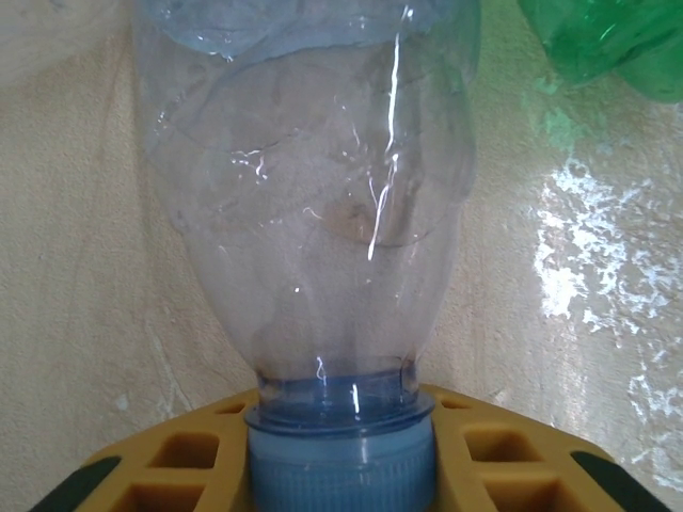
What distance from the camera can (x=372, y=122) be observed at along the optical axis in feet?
0.329

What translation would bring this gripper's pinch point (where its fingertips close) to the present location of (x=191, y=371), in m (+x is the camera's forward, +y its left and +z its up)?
(0.006, 0.036, 0.006)

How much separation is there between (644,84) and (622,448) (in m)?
0.078

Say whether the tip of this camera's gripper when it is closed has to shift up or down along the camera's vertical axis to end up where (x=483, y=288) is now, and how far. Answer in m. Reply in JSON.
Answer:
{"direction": "up", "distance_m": 0.026}

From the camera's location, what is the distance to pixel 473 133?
10.2 centimetres

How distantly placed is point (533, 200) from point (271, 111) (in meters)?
0.067

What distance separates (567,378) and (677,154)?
60 millimetres

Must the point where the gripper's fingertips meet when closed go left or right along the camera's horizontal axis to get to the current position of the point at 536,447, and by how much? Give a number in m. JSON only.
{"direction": "right", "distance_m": 0.030}

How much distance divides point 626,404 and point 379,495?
0.068m

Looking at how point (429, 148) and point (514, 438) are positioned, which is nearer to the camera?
point (514, 438)

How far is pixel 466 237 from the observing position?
0.099 metres

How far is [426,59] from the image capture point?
101 millimetres

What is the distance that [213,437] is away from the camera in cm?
7.1

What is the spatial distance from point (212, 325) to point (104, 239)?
1.43 inches

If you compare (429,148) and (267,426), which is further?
(429,148)

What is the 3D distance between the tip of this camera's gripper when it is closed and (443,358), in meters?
0.026

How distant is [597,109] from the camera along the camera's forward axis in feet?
0.330

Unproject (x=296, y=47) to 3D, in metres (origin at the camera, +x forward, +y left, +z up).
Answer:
(0.105, 0.010, 0.052)

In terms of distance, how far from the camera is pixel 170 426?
0.236 ft

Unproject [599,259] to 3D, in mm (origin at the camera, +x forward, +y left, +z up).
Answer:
(97, -61, -2)

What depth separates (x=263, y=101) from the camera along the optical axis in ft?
0.341

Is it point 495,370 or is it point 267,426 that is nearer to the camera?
point 267,426

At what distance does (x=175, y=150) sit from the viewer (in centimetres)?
10.5

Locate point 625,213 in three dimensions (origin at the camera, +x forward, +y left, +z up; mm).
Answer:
(97, -68, 9)

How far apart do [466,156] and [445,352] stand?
0.155 feet
